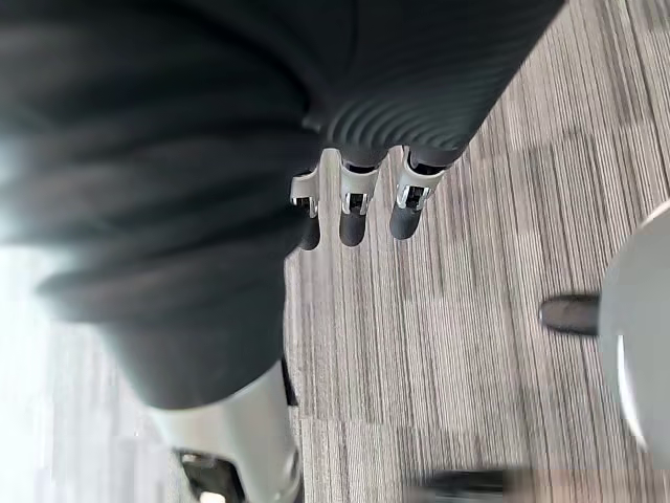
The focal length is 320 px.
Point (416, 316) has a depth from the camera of 0.605m.
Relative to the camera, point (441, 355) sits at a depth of 0.580m.
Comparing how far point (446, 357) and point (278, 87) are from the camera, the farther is point (446, 357).
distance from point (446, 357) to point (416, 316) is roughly 0.088m
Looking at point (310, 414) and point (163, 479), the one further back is point (163, 479).
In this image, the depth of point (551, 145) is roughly 0.527m.
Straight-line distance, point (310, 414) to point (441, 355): 0.310m.
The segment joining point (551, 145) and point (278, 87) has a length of 0.635m.
